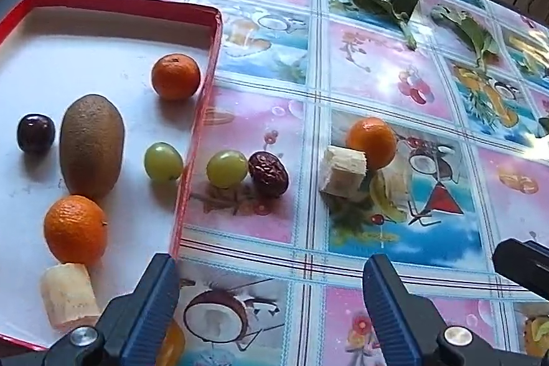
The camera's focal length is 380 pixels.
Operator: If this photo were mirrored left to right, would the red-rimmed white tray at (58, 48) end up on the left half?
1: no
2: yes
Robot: 1
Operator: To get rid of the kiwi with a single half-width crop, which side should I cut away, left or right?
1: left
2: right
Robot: 1
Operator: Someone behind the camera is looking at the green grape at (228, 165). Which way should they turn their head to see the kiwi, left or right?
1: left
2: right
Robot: 1
